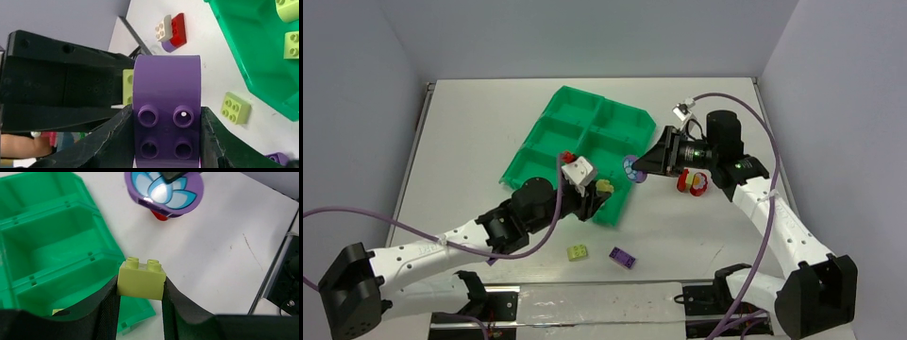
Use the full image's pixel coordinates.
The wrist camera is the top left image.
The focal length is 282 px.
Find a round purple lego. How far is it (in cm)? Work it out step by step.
Location: (166, 116)
Edges: (132, 113), (200, 113)
Apparent size = 200 - 132 = 68 px
Actual size ≈ 3.2 cm
Distance from the camera = focal length × actual size / apparent size = 282 × 3.2 / 68 = 13.3 cm
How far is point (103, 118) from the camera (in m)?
0.233
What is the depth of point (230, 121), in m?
0.413
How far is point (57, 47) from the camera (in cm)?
22.9
